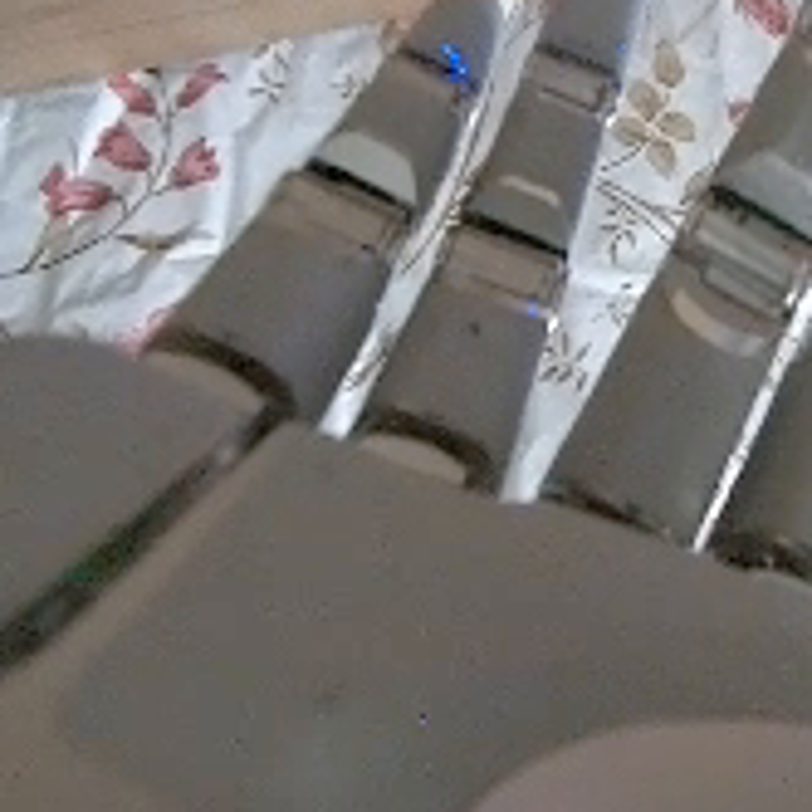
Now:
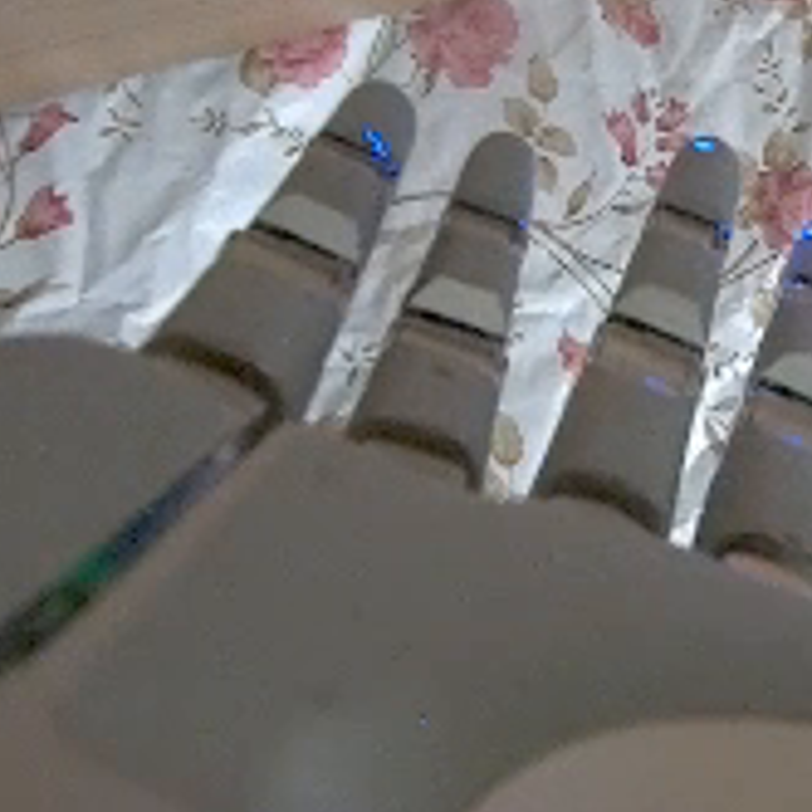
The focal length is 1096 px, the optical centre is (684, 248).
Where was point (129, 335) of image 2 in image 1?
hidden
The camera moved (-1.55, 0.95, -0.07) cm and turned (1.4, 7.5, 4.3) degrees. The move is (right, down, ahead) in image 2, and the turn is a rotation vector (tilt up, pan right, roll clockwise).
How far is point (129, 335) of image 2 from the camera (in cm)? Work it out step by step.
In image 1: hidden, so can't triangulate
Depth ≈ 47.8 cm
